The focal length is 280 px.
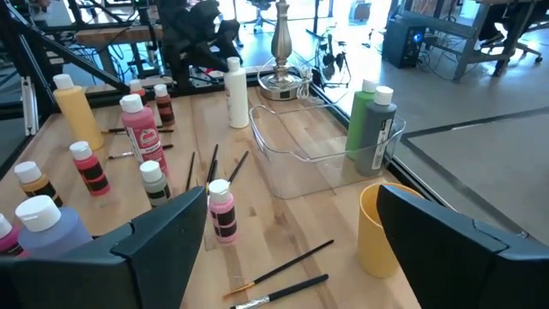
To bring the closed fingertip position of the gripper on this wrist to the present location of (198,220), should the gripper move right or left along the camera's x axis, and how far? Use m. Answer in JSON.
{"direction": "left", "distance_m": 0.036}

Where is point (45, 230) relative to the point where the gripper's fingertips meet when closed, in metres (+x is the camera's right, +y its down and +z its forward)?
(-0.223, 0.053, 0.147)

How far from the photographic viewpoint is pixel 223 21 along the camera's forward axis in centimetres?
61.8

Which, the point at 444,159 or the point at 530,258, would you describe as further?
the point at 444,159

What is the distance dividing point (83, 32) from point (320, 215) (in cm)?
179.2

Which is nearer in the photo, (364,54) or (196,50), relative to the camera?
(196,50)

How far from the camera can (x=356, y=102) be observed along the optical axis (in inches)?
20.01

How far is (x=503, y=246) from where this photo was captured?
0.199 ft

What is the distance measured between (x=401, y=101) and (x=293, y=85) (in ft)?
7.36

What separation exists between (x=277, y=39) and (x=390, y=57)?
325.4cm

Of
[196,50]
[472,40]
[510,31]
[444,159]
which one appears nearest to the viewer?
[196,50]

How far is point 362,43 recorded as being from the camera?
421.4 cm

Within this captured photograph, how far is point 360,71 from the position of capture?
333.3cm

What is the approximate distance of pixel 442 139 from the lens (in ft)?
6.98

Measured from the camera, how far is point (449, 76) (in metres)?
3.15

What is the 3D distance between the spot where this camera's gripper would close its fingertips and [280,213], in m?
0.36

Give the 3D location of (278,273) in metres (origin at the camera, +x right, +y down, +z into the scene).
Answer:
(0.007, 0.160, 0.371)

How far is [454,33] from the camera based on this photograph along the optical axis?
9.615 ft

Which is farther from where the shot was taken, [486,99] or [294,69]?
[486,99]

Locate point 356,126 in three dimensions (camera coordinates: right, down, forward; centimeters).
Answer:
(15.6, -5.0, 52.4)

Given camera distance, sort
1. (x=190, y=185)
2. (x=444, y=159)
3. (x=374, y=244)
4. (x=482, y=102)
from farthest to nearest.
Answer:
(x=482, y=102) > (x=444, y=159) > (x=190, y=185) > (x=374, y=244)

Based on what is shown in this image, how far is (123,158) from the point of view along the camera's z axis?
58.4 centimetres

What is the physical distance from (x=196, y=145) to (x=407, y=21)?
3559 millimetres

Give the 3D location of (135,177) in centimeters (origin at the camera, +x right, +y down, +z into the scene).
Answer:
(-26.4, 4.6, 53.4)

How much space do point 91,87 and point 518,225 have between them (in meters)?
2.05

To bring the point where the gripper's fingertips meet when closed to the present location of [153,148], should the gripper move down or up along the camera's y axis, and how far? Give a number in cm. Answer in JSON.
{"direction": "up", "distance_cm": 2.7}

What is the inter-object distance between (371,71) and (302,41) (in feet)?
4.22
